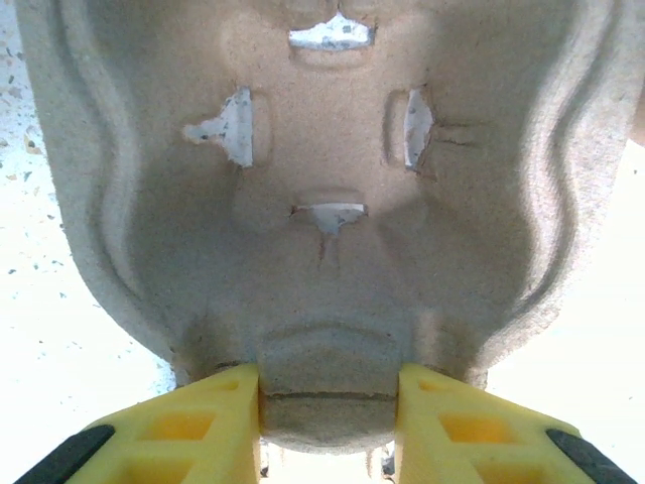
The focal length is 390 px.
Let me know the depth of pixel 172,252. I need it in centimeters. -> 8.9
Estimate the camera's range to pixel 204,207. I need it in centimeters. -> 9.8
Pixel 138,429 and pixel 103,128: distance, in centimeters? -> 5.3
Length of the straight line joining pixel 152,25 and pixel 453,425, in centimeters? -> 9.5
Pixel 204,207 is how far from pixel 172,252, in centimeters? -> 1.5
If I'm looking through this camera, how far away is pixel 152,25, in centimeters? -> 7.7
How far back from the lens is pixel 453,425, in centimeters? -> 6.9
